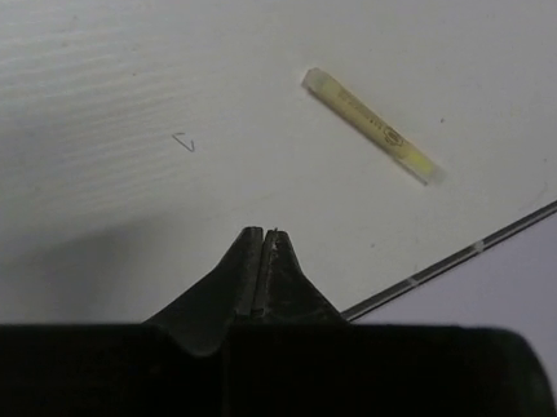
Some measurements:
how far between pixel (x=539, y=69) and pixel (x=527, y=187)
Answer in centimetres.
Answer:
8.9 cm
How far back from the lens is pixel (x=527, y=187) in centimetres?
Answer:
38.1 cm
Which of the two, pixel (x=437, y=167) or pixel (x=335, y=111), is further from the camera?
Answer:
pixel (x=437, y=167)
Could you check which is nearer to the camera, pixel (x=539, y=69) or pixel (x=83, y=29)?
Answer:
pixel (x=83, y=29)
